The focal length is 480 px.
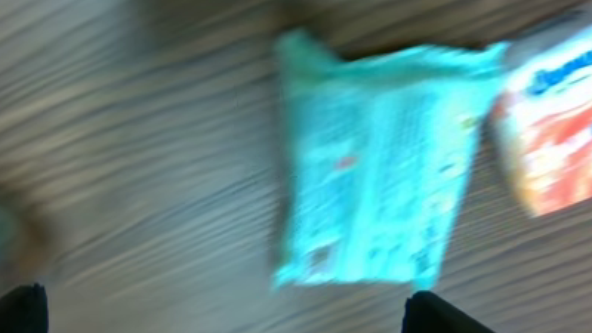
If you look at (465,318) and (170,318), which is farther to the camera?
(170,318)

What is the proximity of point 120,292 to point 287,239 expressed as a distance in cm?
9.4

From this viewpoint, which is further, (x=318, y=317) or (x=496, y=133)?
(x=318, y=317)

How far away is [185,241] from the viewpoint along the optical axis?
23.2cm

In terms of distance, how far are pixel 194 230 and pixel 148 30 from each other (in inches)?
3.90

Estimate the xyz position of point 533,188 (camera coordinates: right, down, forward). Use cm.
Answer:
(9.4, 0.8, 20.8)

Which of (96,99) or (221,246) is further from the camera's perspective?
(221,246)

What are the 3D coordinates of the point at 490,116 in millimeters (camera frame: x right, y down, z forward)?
(75, -20, 199)

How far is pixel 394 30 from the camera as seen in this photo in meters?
0.19

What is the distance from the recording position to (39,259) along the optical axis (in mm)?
212

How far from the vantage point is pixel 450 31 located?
196 millimetres

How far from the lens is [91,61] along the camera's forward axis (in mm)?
178

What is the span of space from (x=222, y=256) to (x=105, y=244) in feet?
0.19

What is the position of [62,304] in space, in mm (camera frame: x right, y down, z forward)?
(-123, 73, 243)

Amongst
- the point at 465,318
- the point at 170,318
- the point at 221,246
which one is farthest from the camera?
the point at 170,318

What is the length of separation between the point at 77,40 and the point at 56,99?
28mm

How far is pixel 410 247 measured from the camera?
22.2 centimetres

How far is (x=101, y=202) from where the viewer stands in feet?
0.70

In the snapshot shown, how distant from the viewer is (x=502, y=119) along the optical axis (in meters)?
0.20

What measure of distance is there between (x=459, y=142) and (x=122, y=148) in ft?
0.45

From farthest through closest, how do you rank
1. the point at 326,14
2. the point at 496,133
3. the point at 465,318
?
the point at 496,133, the point at 326,14, the point at 465,318

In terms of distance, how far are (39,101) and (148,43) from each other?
0.173 feet

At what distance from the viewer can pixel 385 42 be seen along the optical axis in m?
0.19
